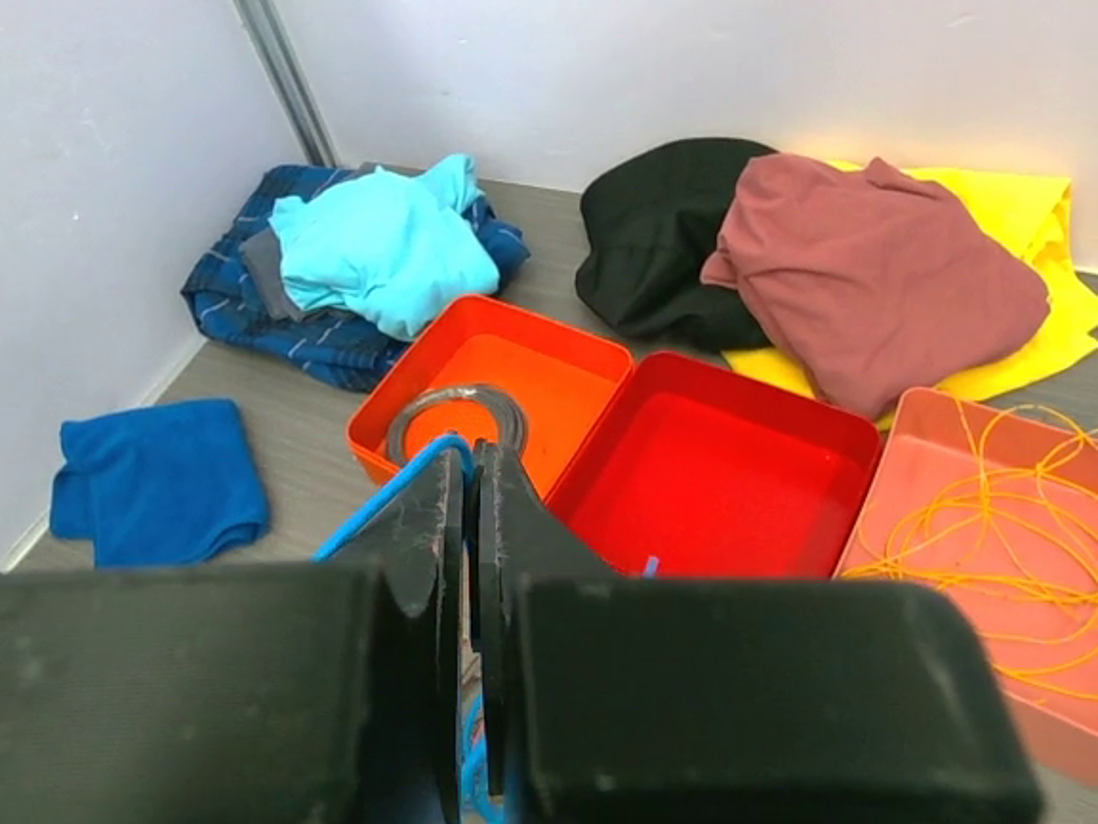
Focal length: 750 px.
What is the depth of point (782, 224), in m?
0.544
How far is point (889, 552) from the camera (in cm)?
51.5
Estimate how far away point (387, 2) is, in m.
0.747
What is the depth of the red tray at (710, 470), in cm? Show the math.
Physical size ~ 19.7 cm
Opposite edges: (588, 440), (848, 532)
Size in pixels = sqrt((848 - 588)**2 + (532 - 440)**2) = 276 px
Distance = focal length * physical size / size in pixels = 750 * 19.7 / 276 = 53.5 cm
